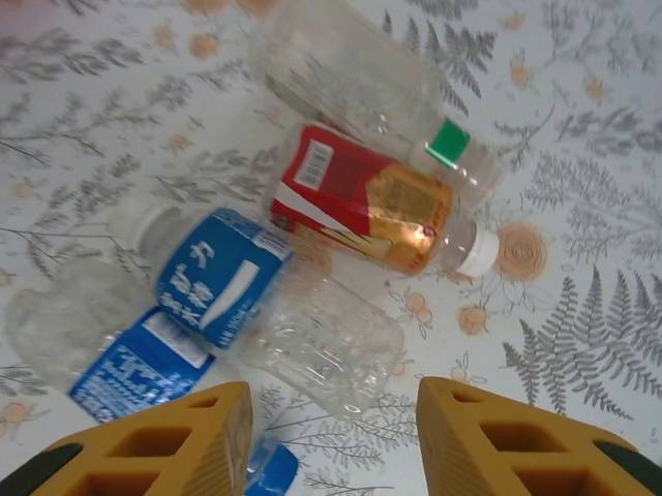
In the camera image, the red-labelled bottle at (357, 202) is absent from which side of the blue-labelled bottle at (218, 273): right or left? Left
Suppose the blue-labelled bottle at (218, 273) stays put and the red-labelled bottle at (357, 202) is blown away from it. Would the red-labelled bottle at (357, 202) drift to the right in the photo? Yes
